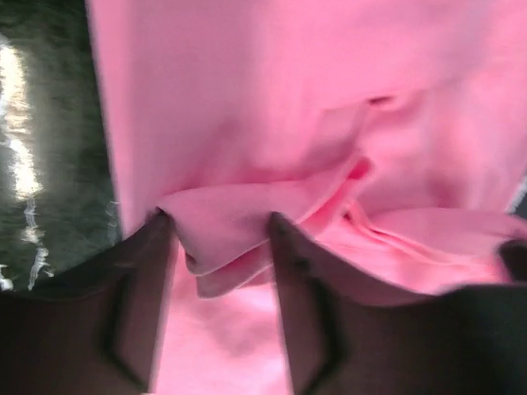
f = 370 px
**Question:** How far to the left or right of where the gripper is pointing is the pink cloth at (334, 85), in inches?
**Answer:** right by 1.9

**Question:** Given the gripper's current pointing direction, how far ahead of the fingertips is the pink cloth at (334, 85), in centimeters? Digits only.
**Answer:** 5.1

